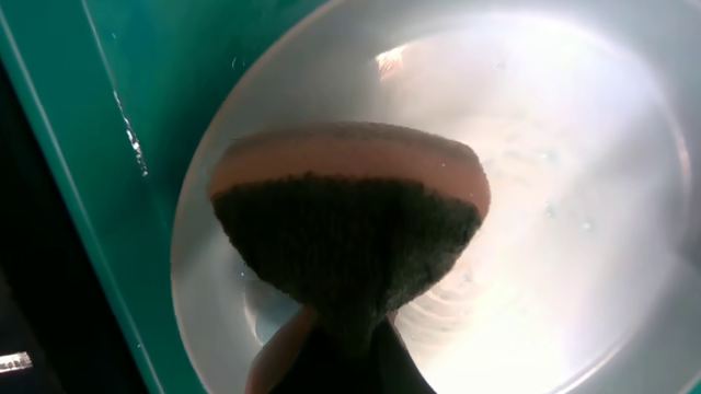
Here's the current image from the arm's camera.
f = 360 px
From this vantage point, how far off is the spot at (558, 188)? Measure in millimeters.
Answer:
Approximately 123 millimeters.
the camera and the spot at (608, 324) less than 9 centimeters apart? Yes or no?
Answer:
No.
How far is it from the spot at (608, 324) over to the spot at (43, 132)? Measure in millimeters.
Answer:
My estimate is 205 millimeters.
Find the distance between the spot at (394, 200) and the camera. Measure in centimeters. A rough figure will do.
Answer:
Looks like 7 centimeters.
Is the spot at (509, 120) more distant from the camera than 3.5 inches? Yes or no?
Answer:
Yes.
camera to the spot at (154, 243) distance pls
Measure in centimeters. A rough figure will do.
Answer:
Around 12 centimeters.
